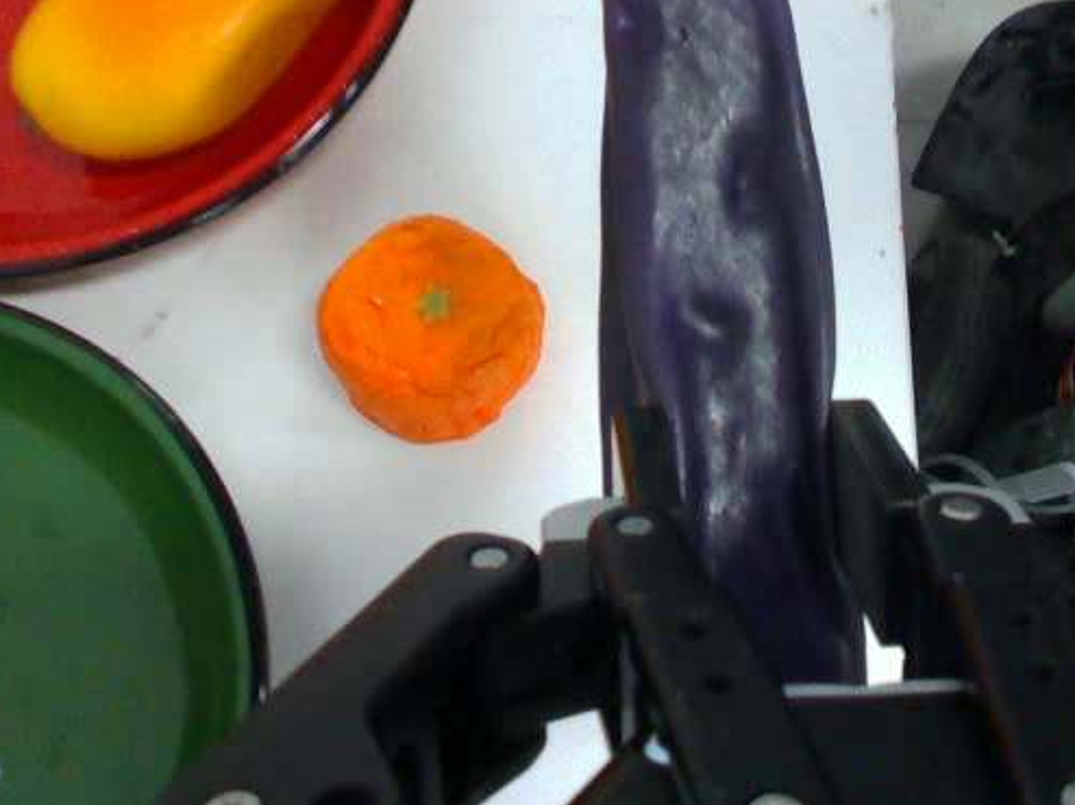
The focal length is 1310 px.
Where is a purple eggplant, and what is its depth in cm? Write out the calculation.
Location: (714, 218)
Opposite edges: (604, 252), (827, 234)
Apparent span = √((827 - 604)² + (252 - 234)²) = 224 px
Physical span ≈ 3.4 cm
Distance = focal length · physical span / apparent span = 1310 · 3.4 / 224 = 19.9 cm
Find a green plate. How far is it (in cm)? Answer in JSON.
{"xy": [51, 601], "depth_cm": 36.6}
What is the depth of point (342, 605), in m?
0.372
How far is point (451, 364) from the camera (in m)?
0.339
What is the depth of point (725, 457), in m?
0.188
